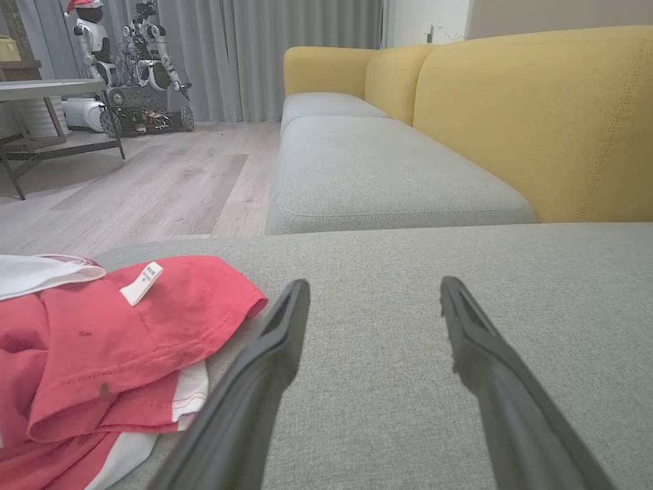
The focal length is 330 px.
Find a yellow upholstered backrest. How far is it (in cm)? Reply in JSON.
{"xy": [585, 111], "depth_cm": 61.9}
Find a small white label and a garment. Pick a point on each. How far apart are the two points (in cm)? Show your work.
Small white label: at (135, 290), depth ≈ 22.8 cm
Garment: at (62, 375), depth ≈ 17.0 cm
Offset across the image ≈ 4.1 cm
Depth offset = 22.8 - 17.0 = 5.8 cm
Total distance = √(offset across the image² + depth offset²) = √(4.1² + 5.8²) = 7.1 cm
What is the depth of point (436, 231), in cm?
47.2
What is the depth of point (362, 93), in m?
2.62
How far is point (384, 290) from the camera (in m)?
0.33
